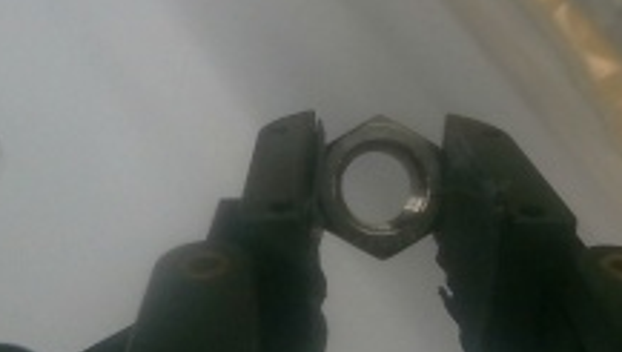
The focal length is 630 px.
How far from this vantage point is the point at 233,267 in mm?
75

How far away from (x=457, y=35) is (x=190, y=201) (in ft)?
0.458

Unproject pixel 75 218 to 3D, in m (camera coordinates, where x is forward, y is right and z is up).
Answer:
(0.263, -0.098, -0.018)

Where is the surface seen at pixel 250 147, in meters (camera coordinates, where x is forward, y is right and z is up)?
(0.270, -0.026, 0.013)

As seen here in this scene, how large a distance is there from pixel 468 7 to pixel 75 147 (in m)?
0.186

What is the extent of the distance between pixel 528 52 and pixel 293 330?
0.233 meters

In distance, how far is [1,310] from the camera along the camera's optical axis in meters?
0.257

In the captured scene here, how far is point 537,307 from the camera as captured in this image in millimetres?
80

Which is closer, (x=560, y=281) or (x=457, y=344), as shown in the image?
(x=560, y=281)

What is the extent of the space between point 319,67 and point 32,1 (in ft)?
0.434

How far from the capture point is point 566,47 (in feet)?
0.857

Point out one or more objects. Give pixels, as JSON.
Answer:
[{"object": "steel hex nut", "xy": [374, 187]}]

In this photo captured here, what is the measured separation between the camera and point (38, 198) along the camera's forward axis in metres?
0.264

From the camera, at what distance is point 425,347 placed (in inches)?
10.28

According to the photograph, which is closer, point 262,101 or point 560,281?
point 560,281

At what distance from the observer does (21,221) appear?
0.262 m

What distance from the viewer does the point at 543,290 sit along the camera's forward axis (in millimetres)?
79
